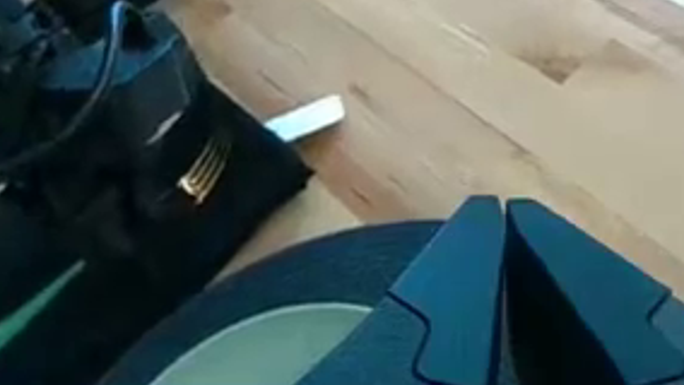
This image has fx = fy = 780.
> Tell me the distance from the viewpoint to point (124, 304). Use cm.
Approx. 45.8 cm
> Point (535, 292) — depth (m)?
Approx. 0.082 m
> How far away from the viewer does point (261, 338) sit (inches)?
Approx. 15.4 in
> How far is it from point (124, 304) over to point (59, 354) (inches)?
Approx. 1.6 in
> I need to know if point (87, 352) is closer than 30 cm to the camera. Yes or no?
No
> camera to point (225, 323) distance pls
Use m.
Approx. 0.432 m
